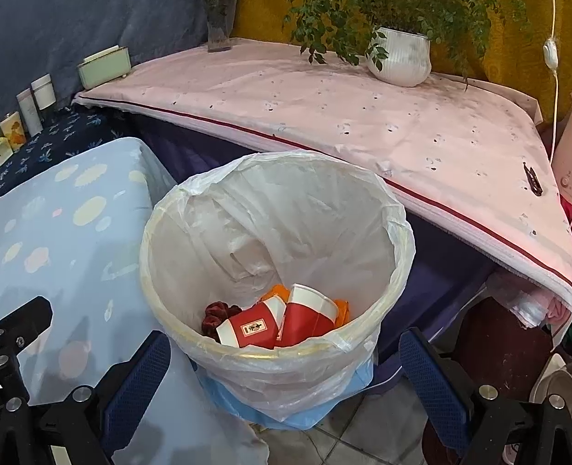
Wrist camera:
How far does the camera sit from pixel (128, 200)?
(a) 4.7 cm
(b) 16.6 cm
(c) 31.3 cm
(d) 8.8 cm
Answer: (c)
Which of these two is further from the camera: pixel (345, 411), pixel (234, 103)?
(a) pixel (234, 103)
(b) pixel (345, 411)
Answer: (b)
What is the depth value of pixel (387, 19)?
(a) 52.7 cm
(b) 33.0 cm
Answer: (a)
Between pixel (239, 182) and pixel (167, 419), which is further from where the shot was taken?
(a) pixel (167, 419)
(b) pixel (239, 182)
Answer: (b)
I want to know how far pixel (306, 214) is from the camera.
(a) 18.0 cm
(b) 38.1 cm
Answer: (b)
